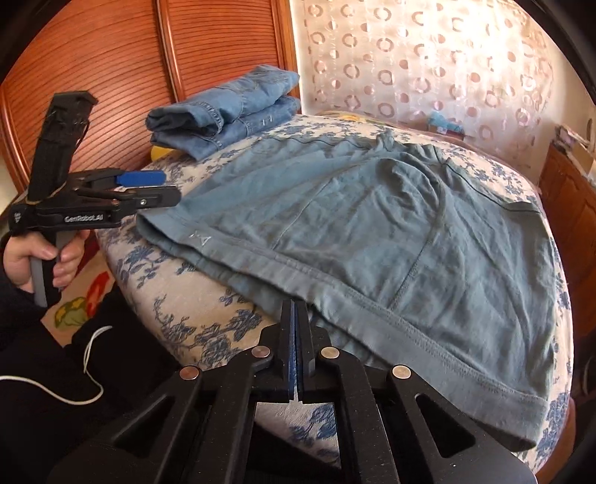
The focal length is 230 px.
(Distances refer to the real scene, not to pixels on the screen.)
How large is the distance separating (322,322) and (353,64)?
7.365ft

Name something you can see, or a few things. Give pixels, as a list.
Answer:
- wooden slatted wardrobe (130, 75)

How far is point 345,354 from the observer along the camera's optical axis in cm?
7.6

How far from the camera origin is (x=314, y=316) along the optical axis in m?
0.137

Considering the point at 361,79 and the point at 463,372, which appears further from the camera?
the point at 361,79

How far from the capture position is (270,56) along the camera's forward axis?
0.958m

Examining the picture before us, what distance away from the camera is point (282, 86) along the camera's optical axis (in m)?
0.378

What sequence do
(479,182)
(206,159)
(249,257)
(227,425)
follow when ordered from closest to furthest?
(227,425) → (249,257) → (479,182) → (206,159)

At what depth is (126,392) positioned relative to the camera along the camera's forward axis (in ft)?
0.454

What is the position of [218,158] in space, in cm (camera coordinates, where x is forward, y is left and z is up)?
(33.8, 11.8, 14.3)

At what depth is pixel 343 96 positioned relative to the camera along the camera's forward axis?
1.810 metres

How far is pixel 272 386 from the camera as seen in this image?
2.58 inches

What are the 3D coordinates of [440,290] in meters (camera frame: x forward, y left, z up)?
(0.133, -0.104, -0.031)

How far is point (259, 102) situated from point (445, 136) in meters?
1.227

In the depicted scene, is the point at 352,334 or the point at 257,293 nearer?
the point at 352,334

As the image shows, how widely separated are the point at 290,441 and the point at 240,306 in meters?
0.094

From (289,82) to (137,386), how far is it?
548 millimetres

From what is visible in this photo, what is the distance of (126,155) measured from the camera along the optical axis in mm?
666
